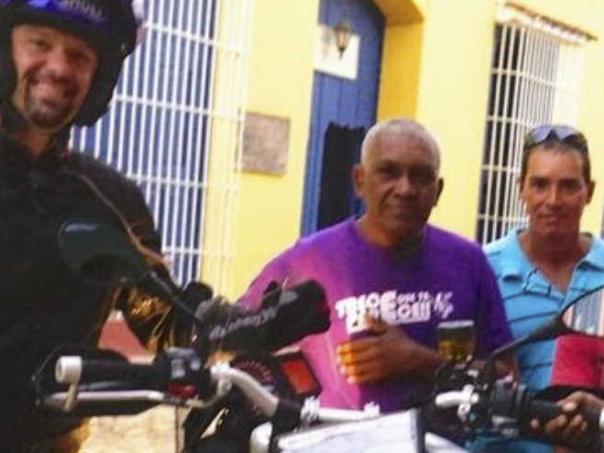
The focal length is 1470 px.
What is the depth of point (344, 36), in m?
13.430
